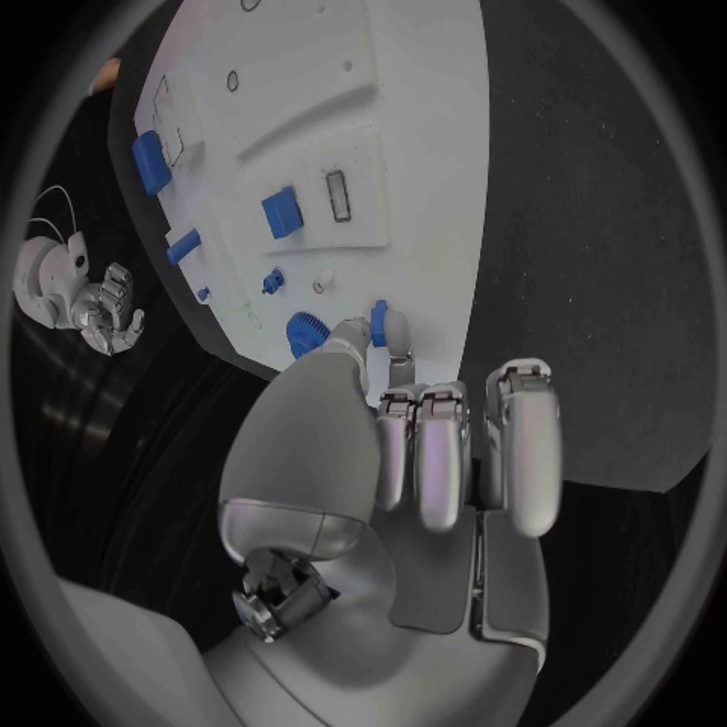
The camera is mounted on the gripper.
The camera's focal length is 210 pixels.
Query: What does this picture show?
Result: A wrist-camera view shows a robotic hand handling a small blue part at a white surface with other blue pieces and pale boards.
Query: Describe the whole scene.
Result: A grey robotic hand reaches over a white work surface, with a small blue part at its fingertips. Several other blue pieces, including a block, a cylinder and a toothed wheel, lie among pale boards with outlined holes. Another robotic hand is visible at the left, and the surroundings are dark.
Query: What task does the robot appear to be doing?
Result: Picking up or inserting blue parts
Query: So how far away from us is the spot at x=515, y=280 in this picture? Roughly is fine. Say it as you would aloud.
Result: Ten centimetres.
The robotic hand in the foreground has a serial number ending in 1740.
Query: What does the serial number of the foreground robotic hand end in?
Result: 1740
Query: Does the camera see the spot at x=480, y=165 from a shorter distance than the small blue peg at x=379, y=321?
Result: Yes.
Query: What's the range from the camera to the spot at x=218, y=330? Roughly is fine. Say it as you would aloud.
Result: Thirty-four centimetres.
